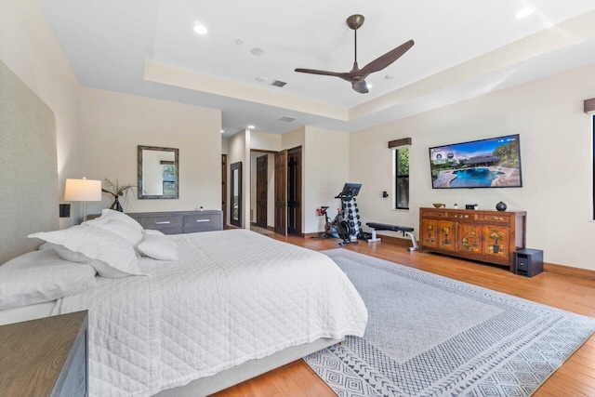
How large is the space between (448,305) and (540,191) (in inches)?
108

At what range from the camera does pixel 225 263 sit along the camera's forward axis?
1807 millimetres

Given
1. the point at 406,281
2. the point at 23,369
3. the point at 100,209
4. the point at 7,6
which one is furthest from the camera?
the point at 100,209

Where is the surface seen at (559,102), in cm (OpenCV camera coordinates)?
(373, -136, 371)

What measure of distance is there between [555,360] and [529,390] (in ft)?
1.67

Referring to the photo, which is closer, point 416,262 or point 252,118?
point 416,262

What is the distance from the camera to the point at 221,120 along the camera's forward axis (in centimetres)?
566

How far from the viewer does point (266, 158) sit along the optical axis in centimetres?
828

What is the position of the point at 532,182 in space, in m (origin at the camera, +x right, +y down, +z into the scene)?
(3.61, -0.24, 4.01)

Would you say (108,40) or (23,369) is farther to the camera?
(108,40)

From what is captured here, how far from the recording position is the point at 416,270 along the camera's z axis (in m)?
3.83

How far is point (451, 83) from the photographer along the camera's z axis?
4.07 meters

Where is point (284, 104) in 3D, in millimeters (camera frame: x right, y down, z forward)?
(-248, -1854, 5145)

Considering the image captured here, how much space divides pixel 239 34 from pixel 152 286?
3.09 metres

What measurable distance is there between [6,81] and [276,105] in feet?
12.8

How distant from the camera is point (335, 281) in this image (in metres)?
1.90

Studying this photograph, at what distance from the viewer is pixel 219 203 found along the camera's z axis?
5.19 metres

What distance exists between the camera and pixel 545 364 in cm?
179

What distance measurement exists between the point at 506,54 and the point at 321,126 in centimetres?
385

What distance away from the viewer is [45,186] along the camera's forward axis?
206cm

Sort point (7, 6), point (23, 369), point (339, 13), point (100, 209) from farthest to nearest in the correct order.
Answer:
point (100, 209)
point (339, 13)
point (7, 6)
point (23, 369)

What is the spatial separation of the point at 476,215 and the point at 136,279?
4.77 m

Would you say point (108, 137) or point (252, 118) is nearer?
point (108, 137)
